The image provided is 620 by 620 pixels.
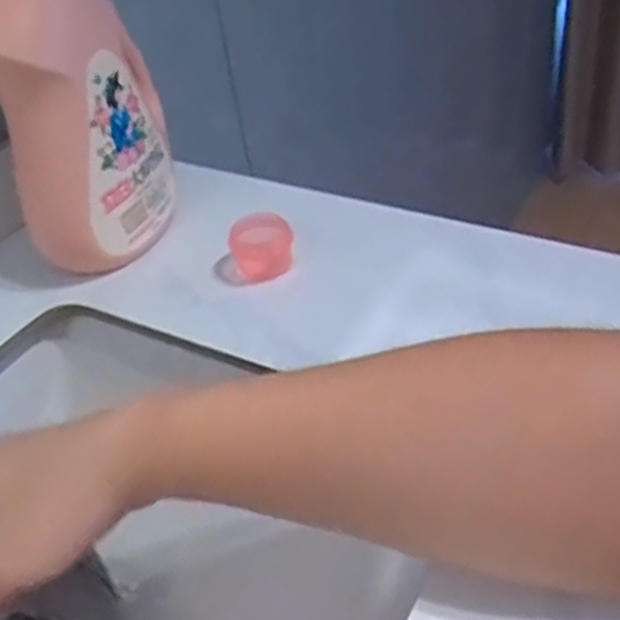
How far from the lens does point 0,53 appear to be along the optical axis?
43.0cm

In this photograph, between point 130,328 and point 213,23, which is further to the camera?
point 213,23

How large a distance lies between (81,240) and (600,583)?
36.6 cm

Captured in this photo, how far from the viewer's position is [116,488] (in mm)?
343

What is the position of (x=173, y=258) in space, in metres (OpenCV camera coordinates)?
(-0.094, -0.036, 0.528)

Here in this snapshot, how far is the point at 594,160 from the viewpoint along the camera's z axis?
6.646ft

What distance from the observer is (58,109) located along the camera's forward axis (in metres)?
0.453

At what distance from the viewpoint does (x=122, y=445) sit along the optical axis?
0.344 metres

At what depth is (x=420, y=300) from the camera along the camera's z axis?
459 millimetres

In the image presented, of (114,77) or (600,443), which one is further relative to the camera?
(114,77)

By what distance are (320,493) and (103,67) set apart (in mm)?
305

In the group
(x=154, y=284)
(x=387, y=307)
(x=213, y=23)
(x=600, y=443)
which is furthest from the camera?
(x=213, y=23)

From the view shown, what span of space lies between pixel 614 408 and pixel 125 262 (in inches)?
13.81

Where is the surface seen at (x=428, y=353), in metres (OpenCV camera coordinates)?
(0.053, 0.019, 0.334)

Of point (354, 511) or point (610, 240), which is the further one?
point (610, 240)

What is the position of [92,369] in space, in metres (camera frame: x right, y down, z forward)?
(-0.147, 0.039, 0.525)

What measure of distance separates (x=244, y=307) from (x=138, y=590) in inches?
7.04

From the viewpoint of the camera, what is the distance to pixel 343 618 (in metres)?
0.398

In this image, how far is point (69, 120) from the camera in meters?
0.458

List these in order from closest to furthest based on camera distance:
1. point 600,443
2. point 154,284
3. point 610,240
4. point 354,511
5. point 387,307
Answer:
1. point 600,443
2. point 354,511
3. point 387,307
4. point 154,284
5. point 610,240

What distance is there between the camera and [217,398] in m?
0.341

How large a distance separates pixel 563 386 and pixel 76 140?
32.5cm

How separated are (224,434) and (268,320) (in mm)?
142
